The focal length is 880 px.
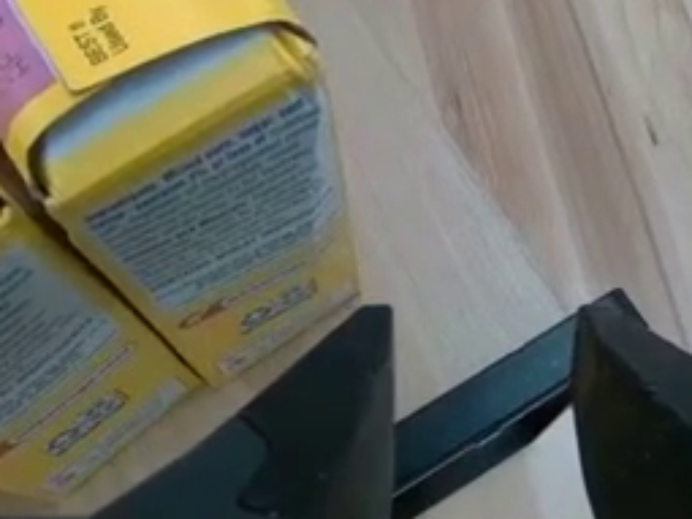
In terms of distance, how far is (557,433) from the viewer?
0.36 m

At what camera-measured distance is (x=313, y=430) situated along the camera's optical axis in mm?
74

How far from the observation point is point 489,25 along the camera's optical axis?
1.378ft

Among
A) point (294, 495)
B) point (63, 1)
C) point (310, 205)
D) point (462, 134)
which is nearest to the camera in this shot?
point (294, 495)

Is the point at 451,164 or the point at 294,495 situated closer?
the point at 294,495

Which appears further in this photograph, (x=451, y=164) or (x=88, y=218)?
(x=451, y=164)

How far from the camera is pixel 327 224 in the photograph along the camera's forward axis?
15.7 centimetres

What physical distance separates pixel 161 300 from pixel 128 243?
0.091ft

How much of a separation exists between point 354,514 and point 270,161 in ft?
0.18

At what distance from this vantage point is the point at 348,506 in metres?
0.08

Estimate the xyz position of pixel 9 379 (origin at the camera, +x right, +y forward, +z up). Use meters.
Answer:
(-0.050, 0.137, -0.018)

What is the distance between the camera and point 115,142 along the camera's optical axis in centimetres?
10.3

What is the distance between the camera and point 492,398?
0.18 meters

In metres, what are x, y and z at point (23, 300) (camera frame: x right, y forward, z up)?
(-0.043, 0.121, -0.005)

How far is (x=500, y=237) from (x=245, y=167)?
0.382ft

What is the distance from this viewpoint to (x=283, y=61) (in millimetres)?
107

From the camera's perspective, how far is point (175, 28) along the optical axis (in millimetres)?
102

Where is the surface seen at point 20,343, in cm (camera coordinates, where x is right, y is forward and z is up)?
(-4.6, 13.0, -1.2)

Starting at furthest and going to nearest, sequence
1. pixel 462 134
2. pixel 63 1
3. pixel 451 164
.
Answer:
pixel 462 134 > pixel 451 164 > pixel 63 1

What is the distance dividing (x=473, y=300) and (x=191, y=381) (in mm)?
70

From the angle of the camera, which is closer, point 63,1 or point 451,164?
point 63,1

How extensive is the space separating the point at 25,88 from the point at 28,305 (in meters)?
0.03

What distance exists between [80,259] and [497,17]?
1.112 ft
